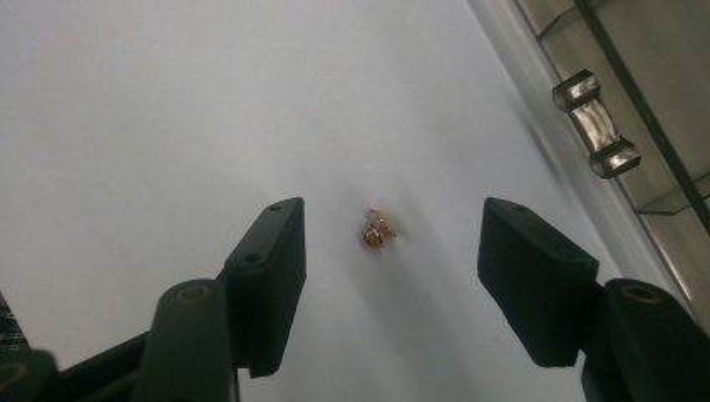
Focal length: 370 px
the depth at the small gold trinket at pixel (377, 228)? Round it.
13 centimeters

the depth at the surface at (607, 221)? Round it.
13 centimeters

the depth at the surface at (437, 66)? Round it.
13 centimeters

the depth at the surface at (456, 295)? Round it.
13 centimeters

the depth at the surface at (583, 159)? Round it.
13 centimeters

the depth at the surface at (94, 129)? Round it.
14 centimeters

